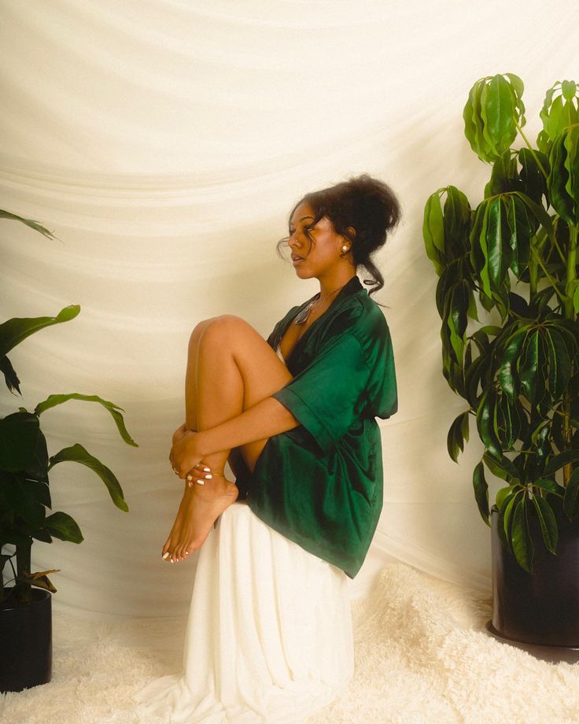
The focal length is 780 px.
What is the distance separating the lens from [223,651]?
1506mm

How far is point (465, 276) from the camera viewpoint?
194cm

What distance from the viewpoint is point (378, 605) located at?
2.09 meters

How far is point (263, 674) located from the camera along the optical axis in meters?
1.51

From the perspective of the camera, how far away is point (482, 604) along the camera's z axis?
211 centimetres

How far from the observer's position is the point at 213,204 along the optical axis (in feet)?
7.25

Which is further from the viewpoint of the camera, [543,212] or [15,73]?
[15,73]

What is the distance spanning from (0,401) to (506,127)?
155 centimetres

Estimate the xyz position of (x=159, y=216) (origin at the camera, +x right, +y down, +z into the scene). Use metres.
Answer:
(-0.37, -0.41, 2.22)

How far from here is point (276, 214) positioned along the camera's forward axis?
221 cm

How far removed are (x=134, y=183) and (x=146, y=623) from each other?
1.24 metres

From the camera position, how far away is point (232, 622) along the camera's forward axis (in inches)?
60.2

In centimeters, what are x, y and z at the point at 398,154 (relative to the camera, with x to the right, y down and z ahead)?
(30, -58, 217)

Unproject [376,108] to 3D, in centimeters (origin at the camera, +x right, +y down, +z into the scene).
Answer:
(24, -71, 219)

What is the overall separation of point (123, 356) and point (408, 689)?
1.19 metres

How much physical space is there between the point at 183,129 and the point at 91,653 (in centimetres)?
143

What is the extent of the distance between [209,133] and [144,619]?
140cm

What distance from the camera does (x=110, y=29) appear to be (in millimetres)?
2193

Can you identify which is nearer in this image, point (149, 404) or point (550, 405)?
point (550, 405)

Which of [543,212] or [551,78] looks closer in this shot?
[543,212]

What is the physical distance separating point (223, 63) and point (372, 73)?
0.42m
